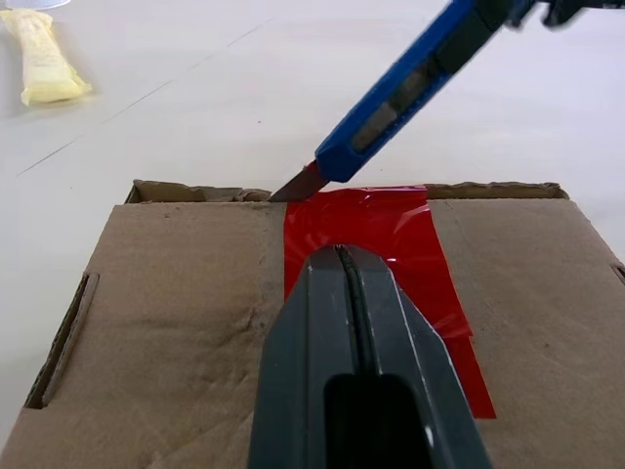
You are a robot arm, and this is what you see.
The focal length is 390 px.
**Question:** what is distance of the blue cutter at pixel (410, 88) to the camera
**Answer:** The blue cutter at pixel (410, 88) lies at roughly 103 millimetres from the camera.

**Question:** What is the true 3D distance from the blue cutter at pixel (410, 88) to pixel (578, 380)?
**Answer:** The Euclidean distance from the blue cutter at pixel (410, 88) to pixel (578, 380) measures 83 millimetres.

**Question:** What's the extra depth of pixel (125, 249) beyond pixel (330, 307)?
**Answer:** Compared with pixel (330, 307), pixel (125, 249) is farther from the lens by 42 millimetres.

**Question:** Pixel (43, 376) and pixel (391, 246): which one is nearer to the camera?
**Answer:** Between pixel (43, 376) and pixel (391, 246), the one more in the foreground is pixel (43, 376).

**Question:** What's the range from the camera to pixel (578, 380)?
**Answer:** The estimated depth of pixel (578, 380) from the camera is 88 millimetres.

